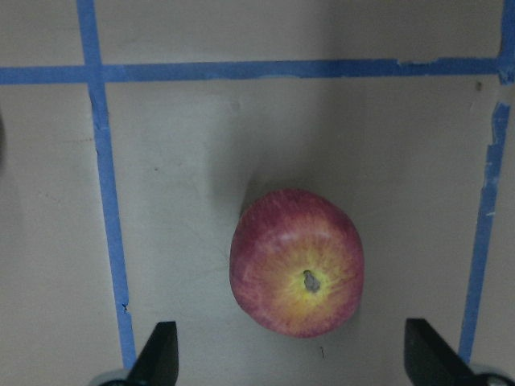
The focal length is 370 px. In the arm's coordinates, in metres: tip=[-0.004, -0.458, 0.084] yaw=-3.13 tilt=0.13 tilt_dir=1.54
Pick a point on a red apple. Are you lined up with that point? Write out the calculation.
Red apple: at (295, 273)
Spot straight below the gripper: (285, 297)
Gap right in the picture ≈ 0.006 m
Gap up in the picture ≈ 0.012 m
Picture right, in the arm's axes = (cos(yaw), sin(yaw)) = (cos(-3.13), sin(-3.13)) = (-1.000, -0.012)
Picture up, in the arm's axes = (-sin(yaw), cos(yaw)) = (0.012, -1.000)
Move = gap right × picture right + gap up × picture up = 0.006 × (-1.000, -0.012) + 0.012 × (0.012, -1.000) = (-0.006, -0.012) m
Target = tip + move = (-0.004, -0.458) + (-0.006, -0.012) = (-0.010, -0.470) m
Distance to move = √((-0.006)² + (-0.012)²) = 0.013 m
Lined up (within 0.02 m)? 0.013 < 0.02, so yes
